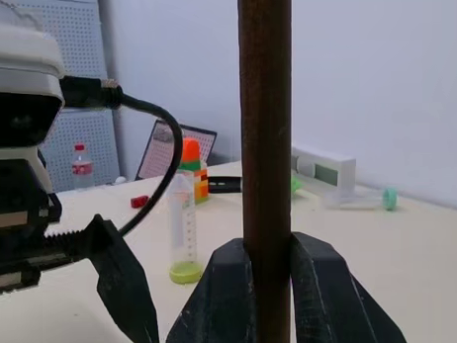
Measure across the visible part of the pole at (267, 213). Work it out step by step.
True size ≈ 1.1 cm
Opposite edges: (243, 213), (290, 213)
Size in the image = 290 - 243 = 47 px
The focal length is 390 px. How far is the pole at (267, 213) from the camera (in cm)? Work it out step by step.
Distance from the camera = focal length · true size / size in the image = 390 · 1.1 / 47 = 9.1 cm
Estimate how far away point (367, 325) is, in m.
0.07
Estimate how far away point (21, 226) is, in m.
0.17
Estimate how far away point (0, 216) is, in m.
0.16
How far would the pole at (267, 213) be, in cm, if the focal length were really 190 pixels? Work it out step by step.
Distance from the camera = focal length · true size / size in the image = 190 · 1.1 / 47 = 4.4 cm
